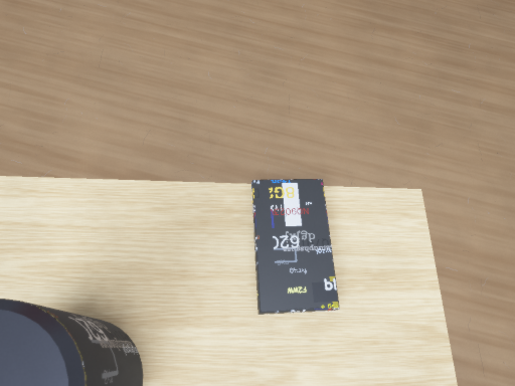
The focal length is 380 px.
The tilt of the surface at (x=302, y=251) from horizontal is 0°.
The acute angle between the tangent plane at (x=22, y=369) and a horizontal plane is 0°.
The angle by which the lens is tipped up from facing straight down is 23°.
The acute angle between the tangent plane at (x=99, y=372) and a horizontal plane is 90°.
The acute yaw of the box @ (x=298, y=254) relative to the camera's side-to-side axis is 87°.
